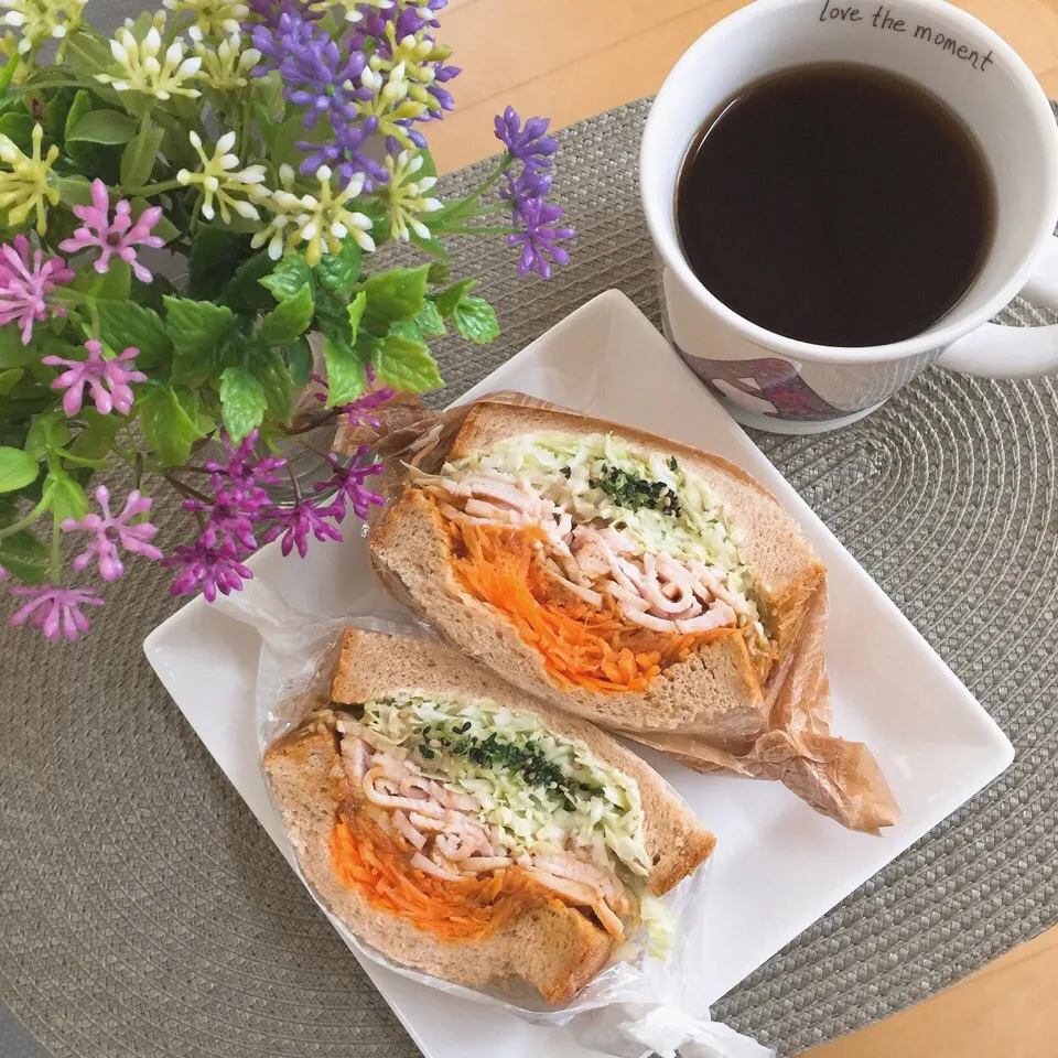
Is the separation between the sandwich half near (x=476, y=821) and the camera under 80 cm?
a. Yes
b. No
a
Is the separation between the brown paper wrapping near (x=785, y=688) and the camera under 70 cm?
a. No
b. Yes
b
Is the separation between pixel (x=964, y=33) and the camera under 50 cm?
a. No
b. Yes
b
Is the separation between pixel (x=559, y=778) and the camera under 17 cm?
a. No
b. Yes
a
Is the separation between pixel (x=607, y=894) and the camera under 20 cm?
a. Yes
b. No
b
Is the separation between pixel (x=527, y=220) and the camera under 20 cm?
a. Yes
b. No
b
